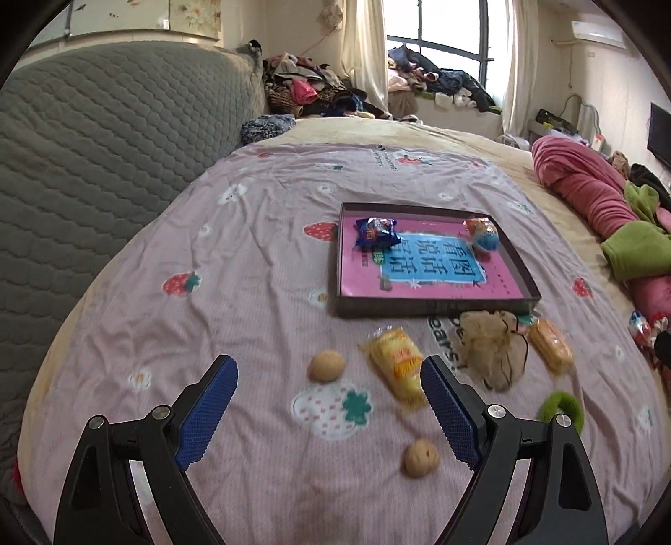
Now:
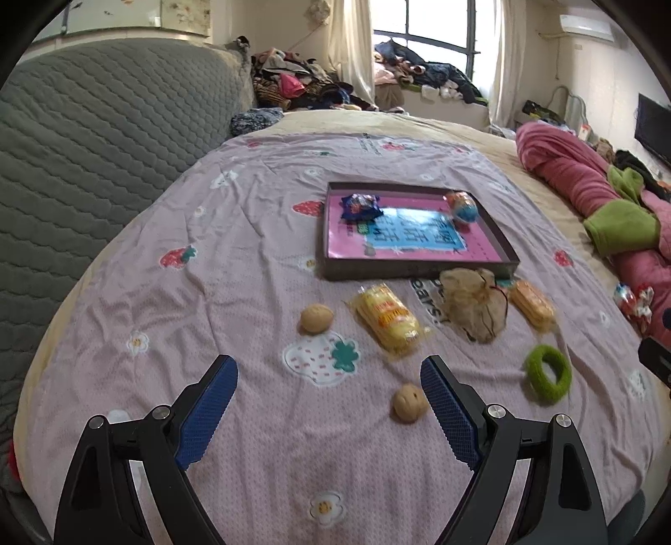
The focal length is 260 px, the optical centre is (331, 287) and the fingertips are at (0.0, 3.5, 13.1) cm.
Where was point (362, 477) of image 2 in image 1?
[369, 530]
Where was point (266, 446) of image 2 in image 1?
[273, 498]
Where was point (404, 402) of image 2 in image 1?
[416, 460]
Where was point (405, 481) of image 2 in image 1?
[410, 534]
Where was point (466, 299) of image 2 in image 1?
[486, 345]
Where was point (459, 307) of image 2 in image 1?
[479, 354]
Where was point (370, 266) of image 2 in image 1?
[386, 304]
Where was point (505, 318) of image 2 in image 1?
[524, 365]
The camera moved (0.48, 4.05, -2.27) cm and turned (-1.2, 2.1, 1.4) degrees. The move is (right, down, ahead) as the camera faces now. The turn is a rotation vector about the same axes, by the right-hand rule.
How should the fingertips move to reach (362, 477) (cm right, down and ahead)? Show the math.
In image 1: (369, 530)
Lens distortion: too large to triangulate
Depth by eye ≈ 16.7 cm
Right of the camera ≈ 2.5 cm
Down from the camera ≈ 15.4 cm
Offset = (right, down, depth) - fingertips = (2.5, 15.4, 16.7) - (0.0, 3.5, 13.1) = (2.5, 11.9, 3.6) cm
If I closed now, would that point be between the fingertips? no
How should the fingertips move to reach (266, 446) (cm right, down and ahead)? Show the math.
In image 1: (273, 498)
Lens distortion: too large to triangulate
Depth by eye ≈ 18.5 cm
Right of the camera ≈ -5.5 cm
Down from the camera ≈ 13.5 cm
Offset = (right, down, depth) - fingertips = (-5.5, 13.5, 18.5) - (0.0, 3.5, 13.1) = (-5.5, 10.0, 5.4) cm
If I closed now, would that point be between the fingertips? no
